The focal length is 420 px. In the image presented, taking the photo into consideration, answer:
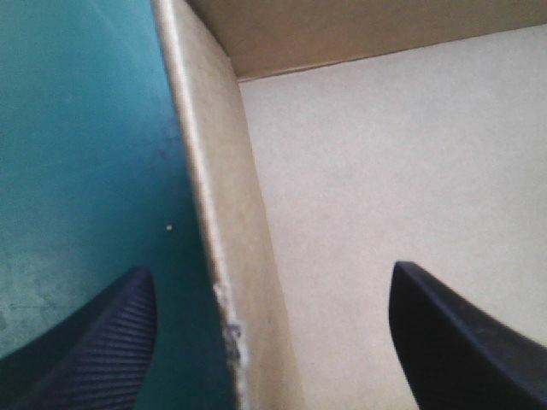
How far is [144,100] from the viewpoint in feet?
0.598

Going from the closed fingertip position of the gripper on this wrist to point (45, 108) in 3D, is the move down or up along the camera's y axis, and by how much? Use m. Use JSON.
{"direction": "up", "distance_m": 0.063}

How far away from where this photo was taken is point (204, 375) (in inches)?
7.71

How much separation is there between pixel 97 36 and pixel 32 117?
4.3 centimetres

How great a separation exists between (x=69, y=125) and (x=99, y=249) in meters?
0.054

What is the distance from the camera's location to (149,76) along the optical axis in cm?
18.1

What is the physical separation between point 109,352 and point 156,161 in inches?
4.24

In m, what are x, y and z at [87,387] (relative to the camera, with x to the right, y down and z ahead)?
(-0.033, 0.037, 0.078)

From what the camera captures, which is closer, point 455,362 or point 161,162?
point 455,362

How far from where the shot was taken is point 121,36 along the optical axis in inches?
6.94

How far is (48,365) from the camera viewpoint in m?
0.071

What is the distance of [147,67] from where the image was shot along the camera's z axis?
0.592ft

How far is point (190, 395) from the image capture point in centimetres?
19.5

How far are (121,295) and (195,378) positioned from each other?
118 millimetres

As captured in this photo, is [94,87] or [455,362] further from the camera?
[94,87]

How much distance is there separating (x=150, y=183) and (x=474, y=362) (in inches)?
5.70

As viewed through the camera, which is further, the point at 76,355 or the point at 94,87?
the point at 94,87

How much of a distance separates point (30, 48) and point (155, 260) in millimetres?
102

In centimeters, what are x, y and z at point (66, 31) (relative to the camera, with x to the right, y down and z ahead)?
(-8.4, -6.3, 17.6)

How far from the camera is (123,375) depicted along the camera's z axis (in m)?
0.096

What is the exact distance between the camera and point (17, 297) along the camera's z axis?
18.0 cm

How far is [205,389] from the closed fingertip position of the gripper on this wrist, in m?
0.104

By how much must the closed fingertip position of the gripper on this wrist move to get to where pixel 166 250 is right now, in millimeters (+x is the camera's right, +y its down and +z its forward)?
(-48, -2, 69)

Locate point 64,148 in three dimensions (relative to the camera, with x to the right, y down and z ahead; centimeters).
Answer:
(-8.6, -1.5, 17.9)

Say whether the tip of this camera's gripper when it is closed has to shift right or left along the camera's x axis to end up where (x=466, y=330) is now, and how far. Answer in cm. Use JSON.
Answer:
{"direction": "right", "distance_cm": 3.6}
